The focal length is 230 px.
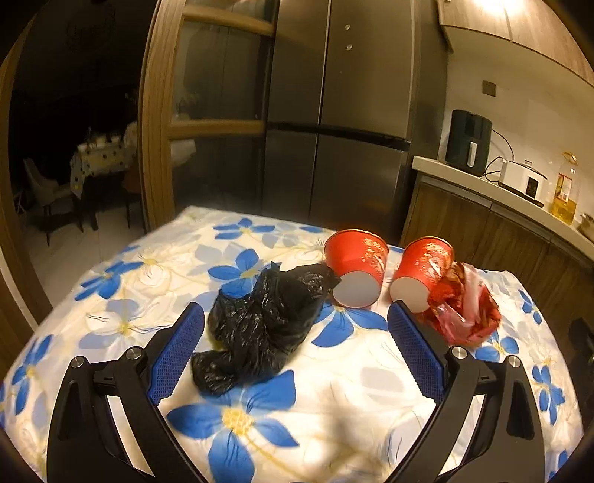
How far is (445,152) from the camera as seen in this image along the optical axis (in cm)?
104.7

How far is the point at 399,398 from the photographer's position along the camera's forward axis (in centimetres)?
14.3

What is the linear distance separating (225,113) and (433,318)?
1198mm

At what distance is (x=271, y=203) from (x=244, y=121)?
46.0 centimetres

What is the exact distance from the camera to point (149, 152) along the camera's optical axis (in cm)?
75.0

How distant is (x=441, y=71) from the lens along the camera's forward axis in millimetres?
744

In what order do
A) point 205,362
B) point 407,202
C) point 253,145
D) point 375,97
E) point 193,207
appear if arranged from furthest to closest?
point 253,145
point 407,202
point 375,97
point 193,207
point 205,362

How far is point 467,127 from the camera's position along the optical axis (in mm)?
748

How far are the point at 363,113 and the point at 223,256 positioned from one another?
709 millimetres

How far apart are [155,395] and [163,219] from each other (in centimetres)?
104.3

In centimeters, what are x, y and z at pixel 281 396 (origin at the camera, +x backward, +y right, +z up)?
(-14.3, -1.0, -11.4)

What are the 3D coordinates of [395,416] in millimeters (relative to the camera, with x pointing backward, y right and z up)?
(-128, 78, -135)

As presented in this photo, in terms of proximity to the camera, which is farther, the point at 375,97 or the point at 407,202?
the point at 407,202

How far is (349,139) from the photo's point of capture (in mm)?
774

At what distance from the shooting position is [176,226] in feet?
1.291

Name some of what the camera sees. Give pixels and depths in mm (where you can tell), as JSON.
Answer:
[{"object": "flowered tablecloth", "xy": [334, 401], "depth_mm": 142}, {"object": "wooden glass door", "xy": [160, 123]}, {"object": "crumpled black plastic bag", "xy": [264, 323], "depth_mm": 152}, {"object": "crumpled red wrapper", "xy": [464, 316], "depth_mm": 175}]

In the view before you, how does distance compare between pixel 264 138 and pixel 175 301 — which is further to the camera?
pixel 264 138

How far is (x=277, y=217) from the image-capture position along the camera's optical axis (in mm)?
1191
